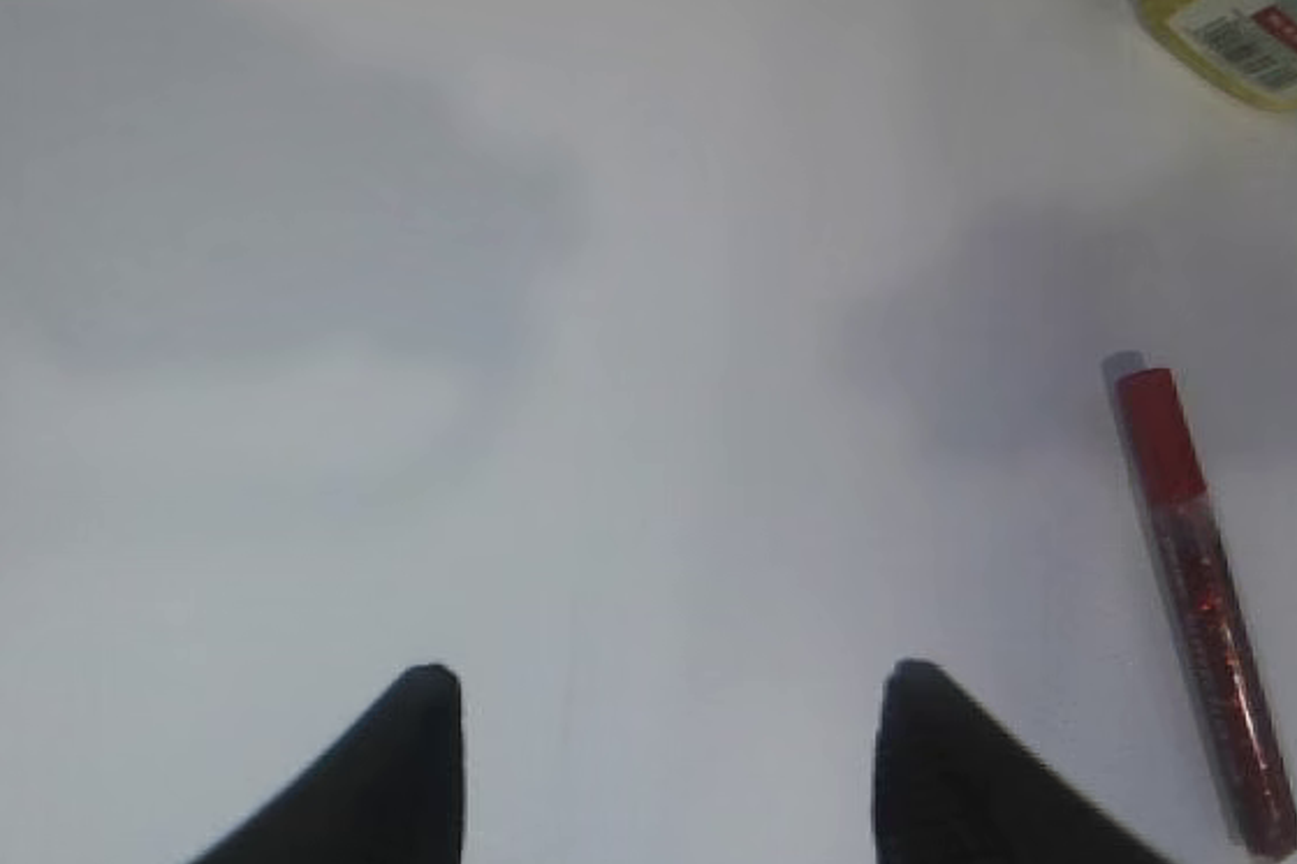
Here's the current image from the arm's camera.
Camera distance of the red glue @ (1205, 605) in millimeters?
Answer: 282 mm
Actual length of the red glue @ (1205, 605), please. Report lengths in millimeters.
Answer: 127 mm
